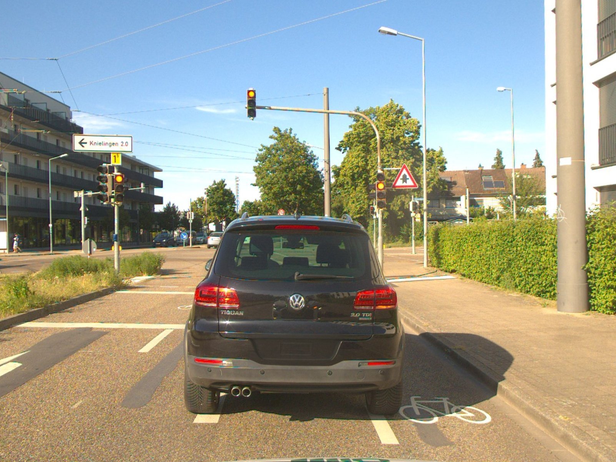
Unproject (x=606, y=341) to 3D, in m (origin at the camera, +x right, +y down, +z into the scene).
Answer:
(3.79, 1.34, 7.91)

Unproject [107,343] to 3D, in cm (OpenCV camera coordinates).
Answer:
(-275, 147, 853)

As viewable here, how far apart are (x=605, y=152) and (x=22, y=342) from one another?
15.6 m

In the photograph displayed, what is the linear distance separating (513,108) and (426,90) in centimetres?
993

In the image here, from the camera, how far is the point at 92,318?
10.9 meters

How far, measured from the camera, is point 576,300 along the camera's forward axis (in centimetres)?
1072

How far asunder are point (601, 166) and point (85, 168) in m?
70.9

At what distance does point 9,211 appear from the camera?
55505 mm

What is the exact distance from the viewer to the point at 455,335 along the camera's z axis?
8.75 m

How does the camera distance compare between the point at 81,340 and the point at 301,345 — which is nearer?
the point at 301,345

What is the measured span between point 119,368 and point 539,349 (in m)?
4.98

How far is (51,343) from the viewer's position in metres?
8.38

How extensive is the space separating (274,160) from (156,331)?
58.2 m

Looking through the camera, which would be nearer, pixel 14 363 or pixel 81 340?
pixel 14 363

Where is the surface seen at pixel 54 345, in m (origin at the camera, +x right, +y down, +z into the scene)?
(-3.38, 1.46, 8.31)

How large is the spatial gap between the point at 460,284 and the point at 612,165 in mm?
5143

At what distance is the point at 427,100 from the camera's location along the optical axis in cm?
2367

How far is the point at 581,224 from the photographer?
10.7 metres

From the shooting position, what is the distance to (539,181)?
62712mm

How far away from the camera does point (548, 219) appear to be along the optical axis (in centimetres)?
1292

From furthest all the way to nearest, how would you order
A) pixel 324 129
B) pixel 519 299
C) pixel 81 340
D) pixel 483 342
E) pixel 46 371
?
pixel 324 129, pixel 519 299, pixel 81 340, pixel 483 342, pixel 46 371

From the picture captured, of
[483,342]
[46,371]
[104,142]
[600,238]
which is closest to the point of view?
[46,371]

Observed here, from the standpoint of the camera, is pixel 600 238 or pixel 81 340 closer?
pixel 81 340
